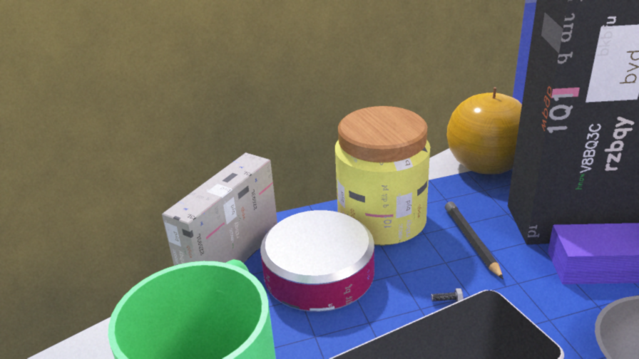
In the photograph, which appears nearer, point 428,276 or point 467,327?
point 467,327

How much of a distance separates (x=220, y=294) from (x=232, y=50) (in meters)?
0.563

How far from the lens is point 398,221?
1.565ft

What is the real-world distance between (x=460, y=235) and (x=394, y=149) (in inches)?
4.28

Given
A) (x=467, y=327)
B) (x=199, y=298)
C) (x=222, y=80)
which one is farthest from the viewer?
(x=222, y=80)

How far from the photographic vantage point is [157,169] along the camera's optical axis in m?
0.833

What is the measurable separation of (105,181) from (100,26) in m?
0.202

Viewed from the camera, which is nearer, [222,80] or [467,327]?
[467,327]

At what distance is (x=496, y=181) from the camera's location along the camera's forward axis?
1.858 ft

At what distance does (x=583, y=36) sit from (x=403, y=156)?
14.5 cm

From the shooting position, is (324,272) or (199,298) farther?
(324,272)

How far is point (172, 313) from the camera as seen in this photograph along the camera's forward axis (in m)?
0.327

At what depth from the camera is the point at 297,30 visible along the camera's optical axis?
885mm

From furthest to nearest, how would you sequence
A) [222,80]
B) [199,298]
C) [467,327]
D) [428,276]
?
[222,80], [428,276], [467,327], [199,298]

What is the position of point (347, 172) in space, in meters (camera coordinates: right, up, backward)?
(0.022, 0.006, -0.466)

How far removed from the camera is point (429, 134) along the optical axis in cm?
118.5

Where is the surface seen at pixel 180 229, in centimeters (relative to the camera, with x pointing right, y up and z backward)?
(-9.7, -3.5, -42.2)

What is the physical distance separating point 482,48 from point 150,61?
68.3 cm

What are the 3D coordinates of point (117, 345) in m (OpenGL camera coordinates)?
(-0.091, -0.075, -0.272)

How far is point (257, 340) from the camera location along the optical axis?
27.4 cm

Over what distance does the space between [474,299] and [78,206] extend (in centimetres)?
55.4

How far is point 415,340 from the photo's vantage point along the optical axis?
1.310 feet

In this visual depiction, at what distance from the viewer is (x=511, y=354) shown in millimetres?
385
